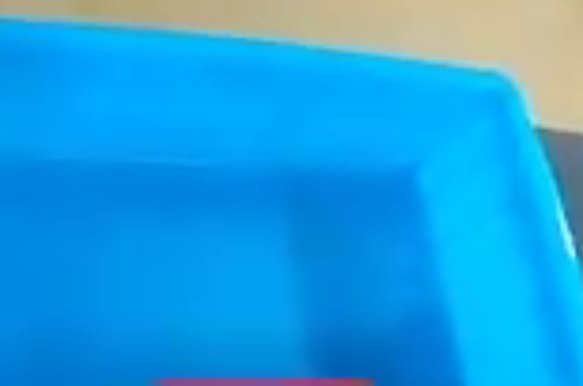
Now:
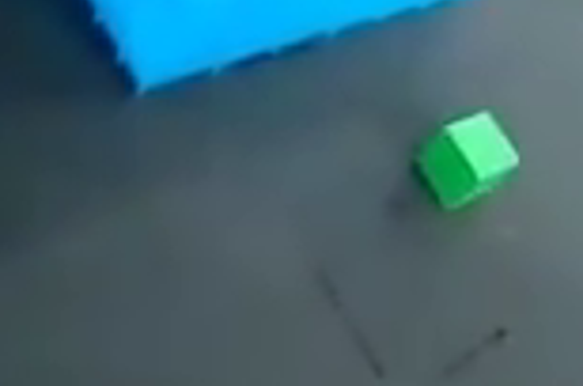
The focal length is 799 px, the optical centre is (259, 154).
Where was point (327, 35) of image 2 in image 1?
out of view
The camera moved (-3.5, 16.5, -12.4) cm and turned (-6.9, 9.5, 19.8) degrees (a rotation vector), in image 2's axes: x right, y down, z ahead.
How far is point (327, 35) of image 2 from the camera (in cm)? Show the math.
Match in image 1: out of view, so can't triangulate
Depth by eye ≈ 38.6 cm
